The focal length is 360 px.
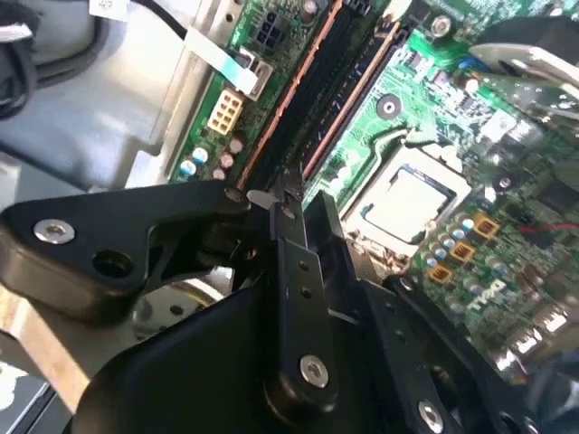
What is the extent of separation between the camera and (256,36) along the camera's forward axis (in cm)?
15.4

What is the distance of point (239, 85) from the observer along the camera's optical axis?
0.152m

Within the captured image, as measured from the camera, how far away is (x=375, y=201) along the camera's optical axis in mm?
193

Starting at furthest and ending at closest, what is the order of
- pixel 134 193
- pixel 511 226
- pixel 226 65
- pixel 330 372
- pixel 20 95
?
1. pixel 511 226
2. pixel 20 95
3. pixel 226 65
4. pixel 134 193
5. pixel 330 372

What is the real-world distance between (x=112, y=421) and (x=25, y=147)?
22.1 cm

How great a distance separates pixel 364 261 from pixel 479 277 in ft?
0.451

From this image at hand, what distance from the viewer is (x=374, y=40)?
14.6 cm

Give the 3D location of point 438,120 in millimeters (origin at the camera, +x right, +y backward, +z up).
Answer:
(74, -175, 47)

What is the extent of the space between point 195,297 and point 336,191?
0.384 feet

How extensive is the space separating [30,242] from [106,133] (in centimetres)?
16.3

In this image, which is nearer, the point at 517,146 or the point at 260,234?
the point at 260,234

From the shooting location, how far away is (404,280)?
0.118 metres

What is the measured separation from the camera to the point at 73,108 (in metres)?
0.199

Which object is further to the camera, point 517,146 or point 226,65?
point 517,146

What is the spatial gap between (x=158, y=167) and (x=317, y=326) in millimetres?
160

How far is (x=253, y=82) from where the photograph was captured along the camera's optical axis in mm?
151

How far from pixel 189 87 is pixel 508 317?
0.789ft

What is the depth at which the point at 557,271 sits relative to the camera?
0.694 feet

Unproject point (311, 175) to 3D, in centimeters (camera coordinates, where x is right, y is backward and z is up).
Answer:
(1.2, -18.0, 2.0)

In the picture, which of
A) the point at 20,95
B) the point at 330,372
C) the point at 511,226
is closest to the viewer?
the point at 330,372

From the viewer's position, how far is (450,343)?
0.096 metres

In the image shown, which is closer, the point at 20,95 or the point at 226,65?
the point at 226,65

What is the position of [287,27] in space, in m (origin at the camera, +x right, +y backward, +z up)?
(-0.001, -0.153, 0.081)
